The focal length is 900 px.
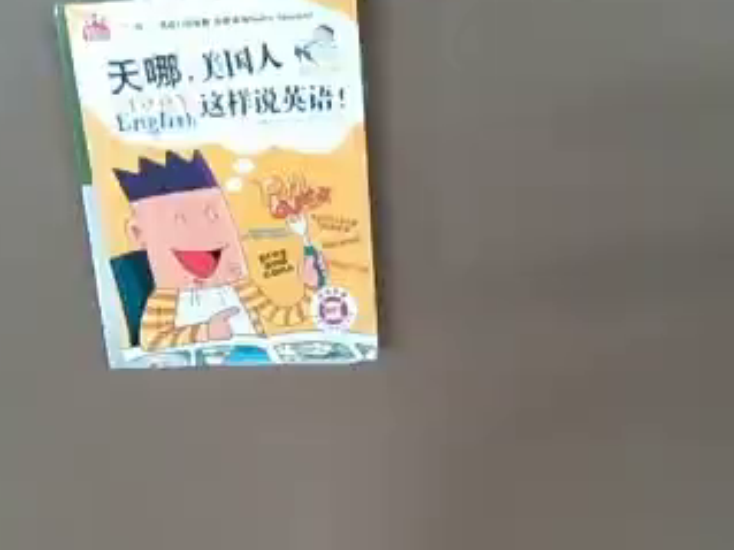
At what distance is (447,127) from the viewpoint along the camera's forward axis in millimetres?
583

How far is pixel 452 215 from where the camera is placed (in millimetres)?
597

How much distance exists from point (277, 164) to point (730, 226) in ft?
0.983

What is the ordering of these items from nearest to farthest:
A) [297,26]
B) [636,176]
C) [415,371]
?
[297,26]
[636,176]
[415,371]

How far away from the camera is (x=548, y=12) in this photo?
0.562 m

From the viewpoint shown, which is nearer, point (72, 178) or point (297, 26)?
point (297, 26)

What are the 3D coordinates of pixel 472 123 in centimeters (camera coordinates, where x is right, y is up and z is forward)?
(6.8, 9.7, 58.2)

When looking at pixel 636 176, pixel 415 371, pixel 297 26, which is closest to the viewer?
pixel 297 26

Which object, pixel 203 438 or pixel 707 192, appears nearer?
pixel 707 192

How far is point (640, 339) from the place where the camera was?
615 mm

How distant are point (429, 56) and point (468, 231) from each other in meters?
0.115

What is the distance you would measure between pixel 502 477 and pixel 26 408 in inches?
13.93

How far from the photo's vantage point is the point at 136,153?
0.575 metres

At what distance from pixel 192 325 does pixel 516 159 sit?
242mm

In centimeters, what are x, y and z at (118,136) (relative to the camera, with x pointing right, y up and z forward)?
(-15.7, 8.7, 57.3)

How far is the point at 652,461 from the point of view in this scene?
0.640 meters

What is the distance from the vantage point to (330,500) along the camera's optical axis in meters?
0.659

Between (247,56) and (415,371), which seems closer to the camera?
(247,56)

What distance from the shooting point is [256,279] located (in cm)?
59.5

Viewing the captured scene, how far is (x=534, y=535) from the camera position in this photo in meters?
0.660

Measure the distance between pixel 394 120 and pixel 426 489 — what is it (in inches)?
10.55

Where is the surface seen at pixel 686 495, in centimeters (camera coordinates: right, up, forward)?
(23.6, -16.3, 64.6)

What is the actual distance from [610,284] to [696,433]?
13.2 centimetres
